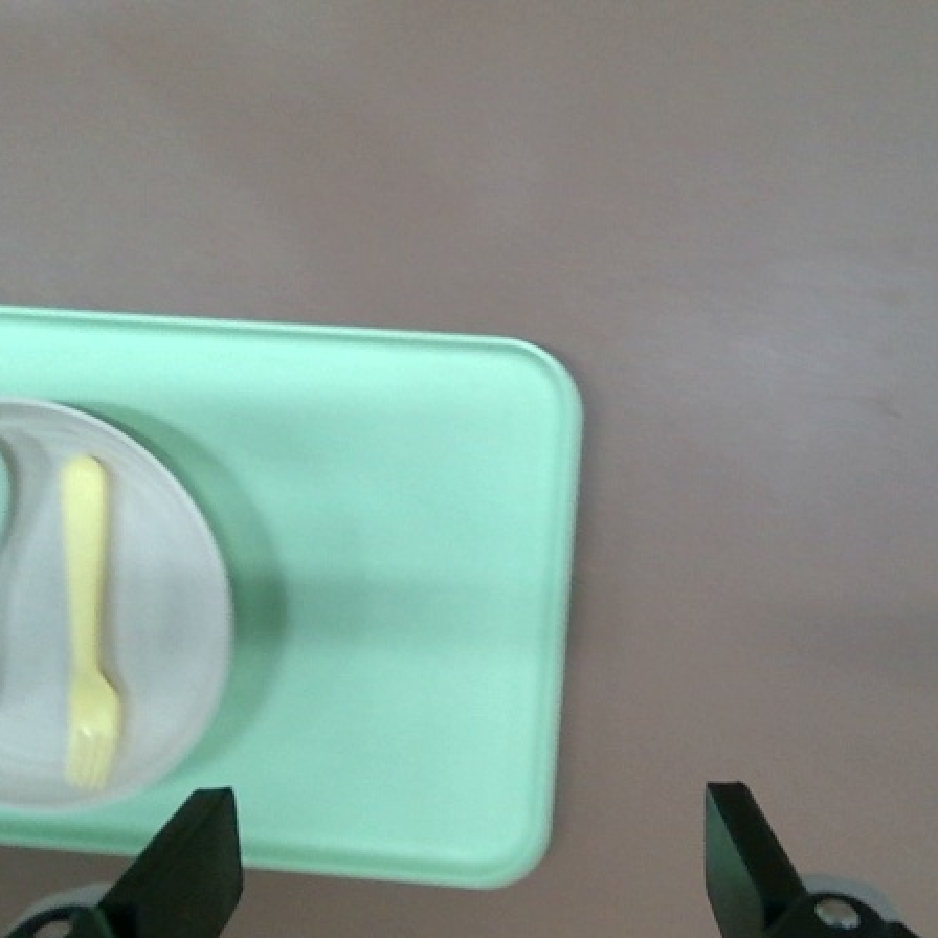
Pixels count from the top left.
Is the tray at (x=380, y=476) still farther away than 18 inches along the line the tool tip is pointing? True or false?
False.
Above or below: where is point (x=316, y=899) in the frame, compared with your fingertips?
Point (x=316, y=899) appears below the fingertips in the frame.
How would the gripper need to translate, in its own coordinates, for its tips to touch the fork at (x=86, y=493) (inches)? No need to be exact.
The arm brings its fingertips to the fork at (x=86, y=493) by translating the gripper 8 inches to the left, 2 inches up and 9 inches forward.
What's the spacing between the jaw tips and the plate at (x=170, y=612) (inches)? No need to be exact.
The gap from the gripper tips to the plate at (x=170, y=612) is around 11 inches.
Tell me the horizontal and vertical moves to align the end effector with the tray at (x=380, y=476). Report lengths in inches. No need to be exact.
For a straight-on approach to the tray at (x=380, y=476), shift the end effector 2 inches to the left and 2 inches up.
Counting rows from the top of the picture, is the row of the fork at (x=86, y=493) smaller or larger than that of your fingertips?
The row number is smaller for the fork at (x=86, y=493).
